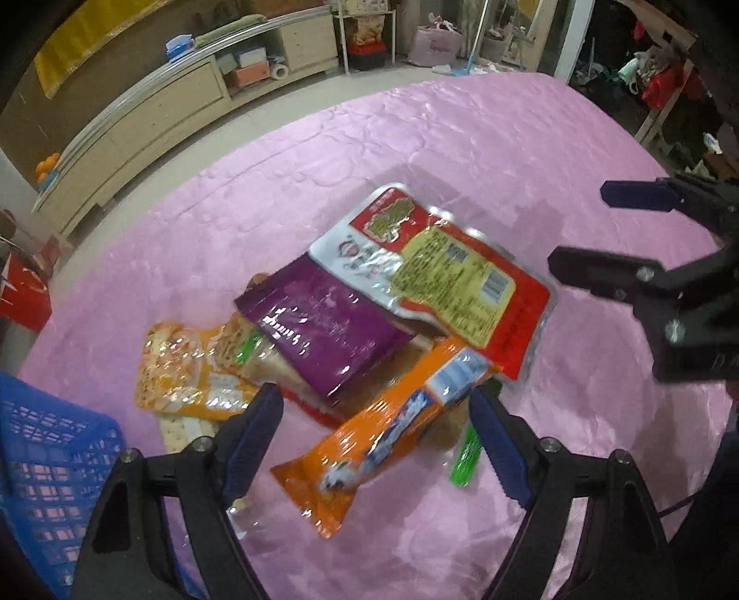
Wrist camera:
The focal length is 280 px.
Query: Give me the depth of the point seen at (185, 369).
Result: 13.8 centimeters
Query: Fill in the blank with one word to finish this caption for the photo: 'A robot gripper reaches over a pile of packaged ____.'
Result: Snacks
Query: Could you estimate how far the purple pouch seen at (324, 322) is from the camera?
Result: 13.3 centimeters
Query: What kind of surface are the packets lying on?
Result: They are lying on a shiny pink quilted cover.
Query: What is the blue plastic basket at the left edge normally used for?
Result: Holding or carrying things
